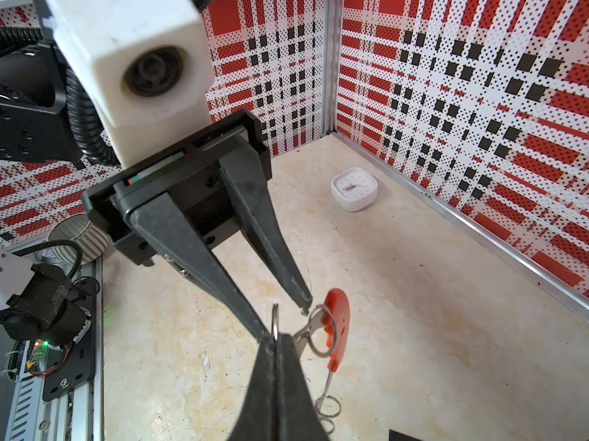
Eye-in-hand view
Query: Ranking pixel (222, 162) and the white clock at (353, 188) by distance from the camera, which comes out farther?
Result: white clock at (353, 188)
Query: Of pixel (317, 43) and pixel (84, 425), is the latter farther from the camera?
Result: nope
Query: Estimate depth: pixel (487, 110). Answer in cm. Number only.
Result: 47.9
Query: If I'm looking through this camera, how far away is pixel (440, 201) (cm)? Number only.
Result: 62.0
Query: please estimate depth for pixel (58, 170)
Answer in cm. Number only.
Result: 53.6
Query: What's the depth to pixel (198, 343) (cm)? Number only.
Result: 41.1
